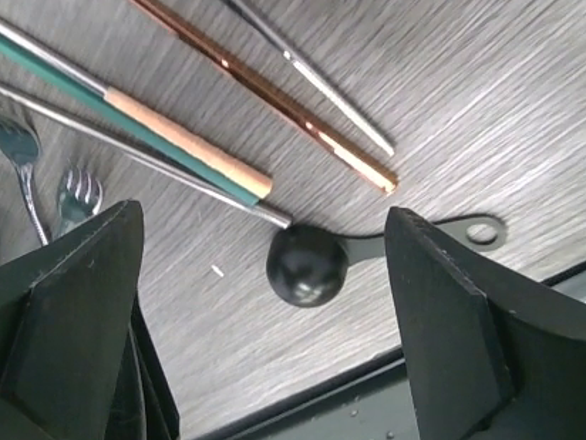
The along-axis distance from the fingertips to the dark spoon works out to 3.7 centimetres.
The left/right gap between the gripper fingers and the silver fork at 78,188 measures 9.6 centimetres to the left.
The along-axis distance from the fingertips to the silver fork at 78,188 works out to 8.5 centimetres.
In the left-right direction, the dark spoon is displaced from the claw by 1.9 centimetres to the right.
